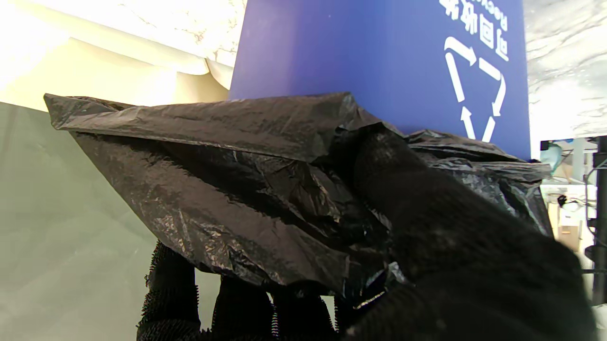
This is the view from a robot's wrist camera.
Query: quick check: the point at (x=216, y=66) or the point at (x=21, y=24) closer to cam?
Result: point at (x=21, y=24)
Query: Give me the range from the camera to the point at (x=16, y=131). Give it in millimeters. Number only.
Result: 409
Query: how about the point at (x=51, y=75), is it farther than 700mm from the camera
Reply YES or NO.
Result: NO
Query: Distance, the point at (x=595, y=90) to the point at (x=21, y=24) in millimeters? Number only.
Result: 956
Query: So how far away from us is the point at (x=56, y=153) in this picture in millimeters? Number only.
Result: 436
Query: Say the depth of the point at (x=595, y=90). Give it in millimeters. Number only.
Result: 425
